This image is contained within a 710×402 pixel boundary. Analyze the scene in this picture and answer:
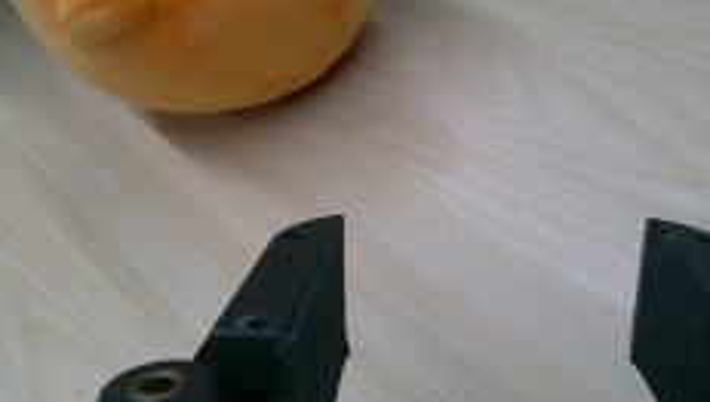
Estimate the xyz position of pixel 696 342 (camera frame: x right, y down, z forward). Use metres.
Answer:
(0.043, 0.018, 0.079)

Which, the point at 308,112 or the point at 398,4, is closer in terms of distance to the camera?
the point at 308,112

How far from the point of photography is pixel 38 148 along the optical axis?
0.964ft

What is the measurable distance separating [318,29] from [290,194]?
5.8 cm

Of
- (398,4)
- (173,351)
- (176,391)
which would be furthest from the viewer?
(398,4)

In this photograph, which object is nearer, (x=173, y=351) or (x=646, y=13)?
(x=173, y=351)

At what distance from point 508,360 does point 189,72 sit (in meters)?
0.138

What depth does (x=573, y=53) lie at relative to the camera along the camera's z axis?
241 millimetres

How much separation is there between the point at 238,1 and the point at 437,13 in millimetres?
96

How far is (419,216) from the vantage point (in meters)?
0.213

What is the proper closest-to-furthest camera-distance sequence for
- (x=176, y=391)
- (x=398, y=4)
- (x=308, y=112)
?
(x=176, y=391)
(x=308, y=112)
(x=398, y=4)

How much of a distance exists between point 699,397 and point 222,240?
0.577 ft

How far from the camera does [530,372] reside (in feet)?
0.556

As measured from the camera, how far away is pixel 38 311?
234 mm

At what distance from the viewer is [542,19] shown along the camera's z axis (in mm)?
257

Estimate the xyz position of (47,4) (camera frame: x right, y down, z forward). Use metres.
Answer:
(-0.093, -0.060, 0.217)

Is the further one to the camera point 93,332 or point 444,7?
point 444,7

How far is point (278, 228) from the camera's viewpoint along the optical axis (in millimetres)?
227

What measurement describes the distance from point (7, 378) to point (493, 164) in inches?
6.61

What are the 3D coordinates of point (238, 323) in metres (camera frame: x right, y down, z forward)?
(-0.012, 0.013, 0.074)

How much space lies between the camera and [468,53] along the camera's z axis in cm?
25.7

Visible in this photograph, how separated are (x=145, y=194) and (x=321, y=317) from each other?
0.183 m

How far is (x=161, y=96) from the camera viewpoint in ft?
0.781
